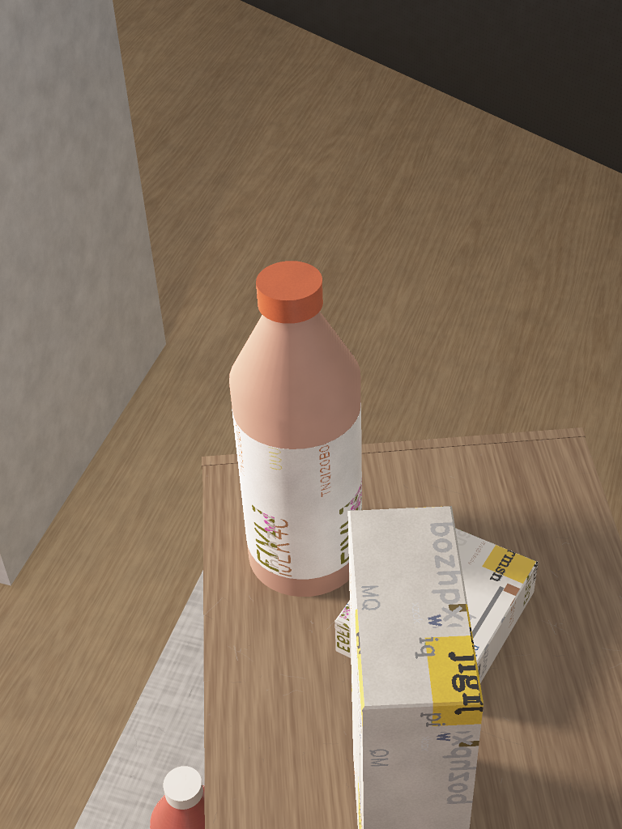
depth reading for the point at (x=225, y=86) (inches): 162
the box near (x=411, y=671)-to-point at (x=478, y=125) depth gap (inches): 137
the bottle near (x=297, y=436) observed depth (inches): 22
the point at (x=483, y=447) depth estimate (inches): 28
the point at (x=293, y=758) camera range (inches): 22
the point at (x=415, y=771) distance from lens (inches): 16
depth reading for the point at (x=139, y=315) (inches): 113
